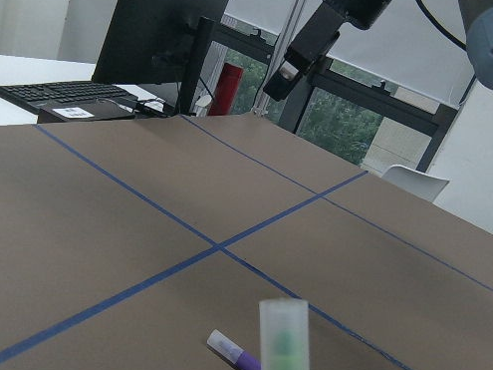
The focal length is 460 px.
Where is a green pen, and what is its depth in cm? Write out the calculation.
Location: (284, 316)
Endpoints: (261, 362), (308, 360)
Size in the image = √((308 - 261)² + (362 - 360)²) = 47 px
True size ≈ 1.5 cm
Distance from the camera = focal length × true size / size in the image = 460 × 1.5 / 47 = 14.7 cm
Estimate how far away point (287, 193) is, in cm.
91.8
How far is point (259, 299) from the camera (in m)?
0.552
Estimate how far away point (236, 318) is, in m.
0.505
